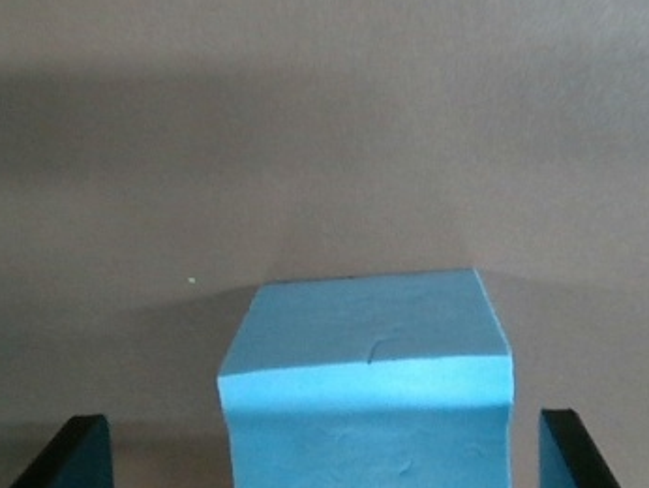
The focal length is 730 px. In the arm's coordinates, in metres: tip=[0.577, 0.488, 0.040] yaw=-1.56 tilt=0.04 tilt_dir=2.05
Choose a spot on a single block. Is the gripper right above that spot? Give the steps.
Single block: at (364, 365)
Spot straight below the gripper: (326, 424)
Error right in the image ≈ 0.010 m
Error up in the image ≈ 0.024 m
Image right, in the arm's axes = (cos(yaw), sin(yaw)) = (cos(-1.56), sin(-1.56)) = (0.011, -1.000)
Image up, in the arm's axes = (-sin(yaw), cos(yaw)) = (1.000, 0.011)
Move = error right · image right + error up · image up = 0.010 · (0.011, -1.000) + 0.024 · (1.000, 0.011) = (0.024, -0.010) m
Target = tip + move = (0.577, 0.488) + (0.024, -0.010) = (0.601, 0.478) m
Length of the move = √(0.024² + (-0.010)²) = 0.026 m
Lined up (within 0.02 m)? 0.026 ≥ 0.02, so no
